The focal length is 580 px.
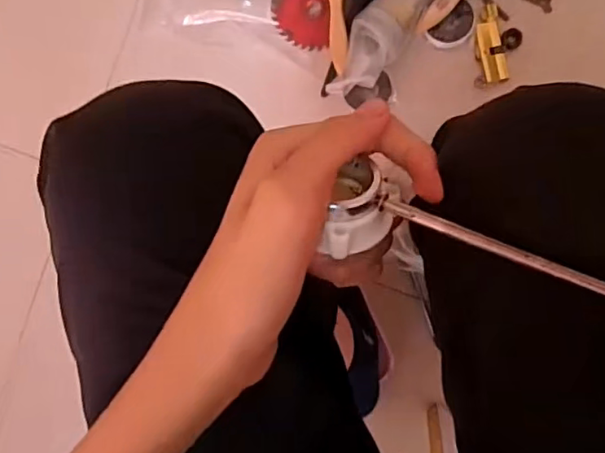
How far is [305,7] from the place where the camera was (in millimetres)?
697

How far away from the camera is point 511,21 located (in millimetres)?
660

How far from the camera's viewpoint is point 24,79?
1315mm

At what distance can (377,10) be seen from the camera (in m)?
0.64

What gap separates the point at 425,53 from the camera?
0.66 meters

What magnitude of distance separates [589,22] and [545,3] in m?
0.05

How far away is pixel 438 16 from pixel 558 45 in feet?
0.48

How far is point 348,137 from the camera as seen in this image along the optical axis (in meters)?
0.21

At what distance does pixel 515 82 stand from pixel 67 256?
1.828 ft

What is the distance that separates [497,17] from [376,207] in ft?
1.80

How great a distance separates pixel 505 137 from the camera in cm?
23.0

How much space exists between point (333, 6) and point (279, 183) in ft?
1.75

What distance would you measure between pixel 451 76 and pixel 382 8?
4.54 inches

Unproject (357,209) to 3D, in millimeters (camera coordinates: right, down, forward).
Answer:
(21, -7, 213)

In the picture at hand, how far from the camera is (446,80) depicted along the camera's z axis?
67.2cm

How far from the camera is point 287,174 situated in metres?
0.20

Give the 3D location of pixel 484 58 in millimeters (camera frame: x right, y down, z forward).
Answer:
(213, -196, 650)

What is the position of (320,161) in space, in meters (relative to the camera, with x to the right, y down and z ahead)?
(0.007, -0.023, 0.201)
